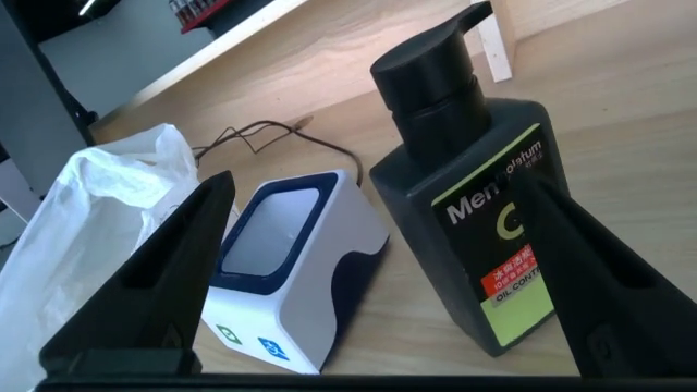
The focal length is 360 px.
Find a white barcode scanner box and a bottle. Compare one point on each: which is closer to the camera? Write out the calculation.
White barcode scanner box: at (306, 240), depth ~ 19.9 cm
Bottle: at (477, 137), depth ~ 11.9 cm
Comparison: 11.9 < 19.9
Closer: bottle
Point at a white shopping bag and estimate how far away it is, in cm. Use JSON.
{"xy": [124, 183], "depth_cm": 39.6}
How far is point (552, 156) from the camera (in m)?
0.13
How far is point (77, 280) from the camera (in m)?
0.45
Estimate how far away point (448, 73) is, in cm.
10.9
